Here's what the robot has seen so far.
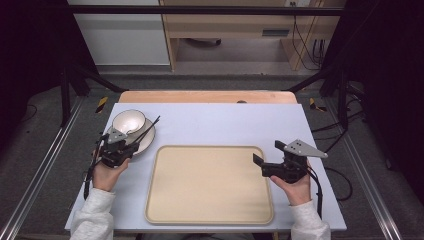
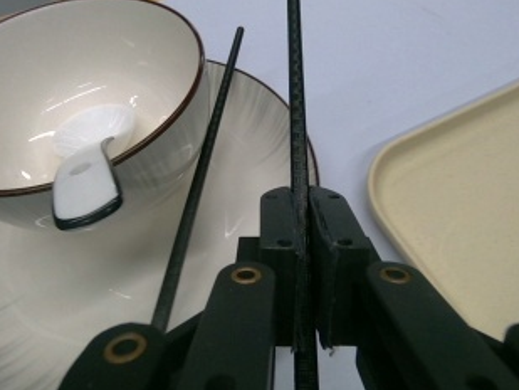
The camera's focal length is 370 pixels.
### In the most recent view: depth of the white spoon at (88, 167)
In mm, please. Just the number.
103

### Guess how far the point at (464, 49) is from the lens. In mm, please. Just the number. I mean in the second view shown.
243

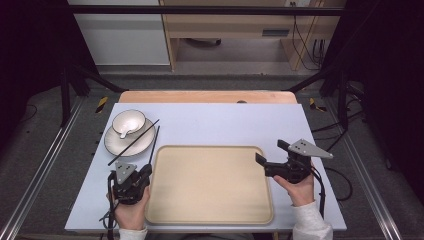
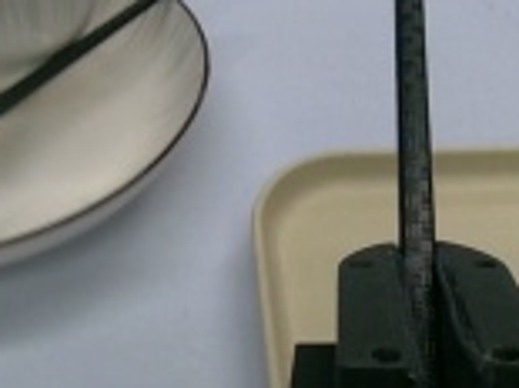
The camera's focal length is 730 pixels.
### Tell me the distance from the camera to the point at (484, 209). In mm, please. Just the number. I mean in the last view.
254

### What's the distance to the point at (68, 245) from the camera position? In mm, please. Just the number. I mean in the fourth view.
239

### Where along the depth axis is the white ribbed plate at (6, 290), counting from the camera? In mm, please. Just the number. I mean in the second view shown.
166

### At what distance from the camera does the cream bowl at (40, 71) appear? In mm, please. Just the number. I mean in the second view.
176

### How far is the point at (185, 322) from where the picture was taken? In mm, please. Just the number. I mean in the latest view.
218

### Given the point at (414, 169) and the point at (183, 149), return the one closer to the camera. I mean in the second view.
point at (183, 149)

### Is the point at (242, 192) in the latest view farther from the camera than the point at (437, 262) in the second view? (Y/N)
Y.

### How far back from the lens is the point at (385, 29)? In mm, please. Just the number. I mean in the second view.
260

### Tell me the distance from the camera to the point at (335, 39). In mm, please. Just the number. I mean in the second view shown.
258

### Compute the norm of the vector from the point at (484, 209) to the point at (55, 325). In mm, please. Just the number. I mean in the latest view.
148

